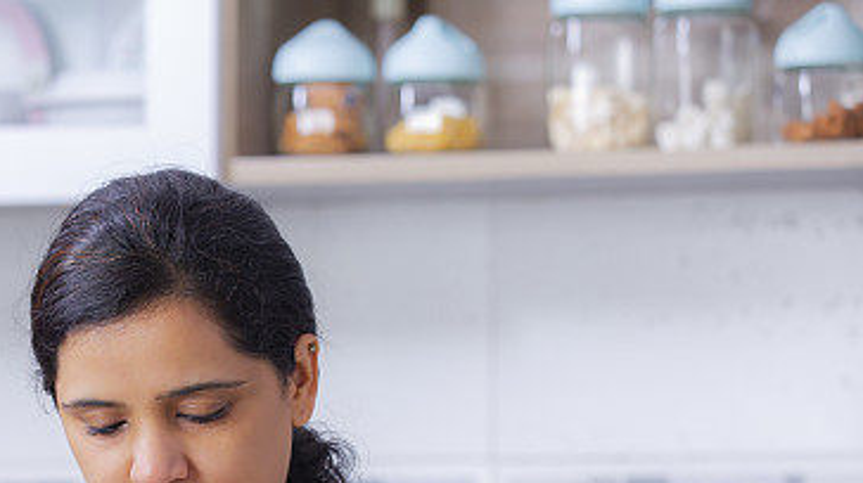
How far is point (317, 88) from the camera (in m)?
3.871
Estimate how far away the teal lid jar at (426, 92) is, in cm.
386.7
